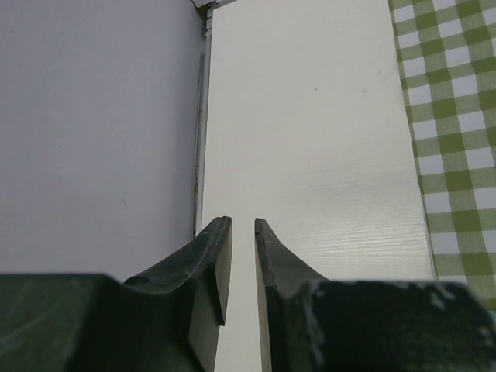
Q: Along the line the hand is pointing, how far ahead of the fingertips does the green-and-white checked cloth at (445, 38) lie?
A: Around 0.332 m.
Q: How far is the green-and-white checked cloth laterally from where the fingertips are?
A: 0.260 m to the right.
